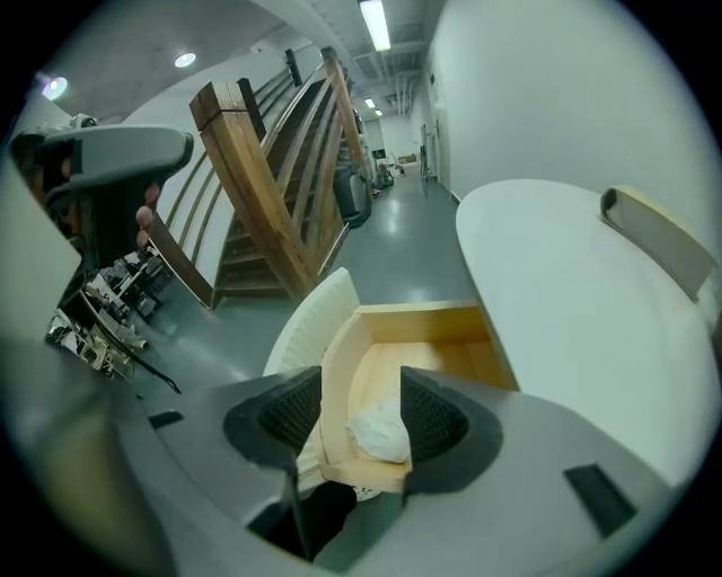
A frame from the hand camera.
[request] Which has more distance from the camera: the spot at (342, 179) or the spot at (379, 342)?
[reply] I think the spot at (342, 179).
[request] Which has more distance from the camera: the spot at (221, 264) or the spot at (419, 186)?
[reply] I think the spot at (419, 186).
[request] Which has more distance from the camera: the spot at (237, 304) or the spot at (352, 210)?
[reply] I think the spot at (352, 210).
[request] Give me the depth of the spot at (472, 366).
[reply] Roughly 0.24 m from the viewpoint.
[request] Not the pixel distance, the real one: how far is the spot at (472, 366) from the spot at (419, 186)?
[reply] About 3.36 m, straight-line.
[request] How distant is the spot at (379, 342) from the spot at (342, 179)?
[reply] 1.80 m
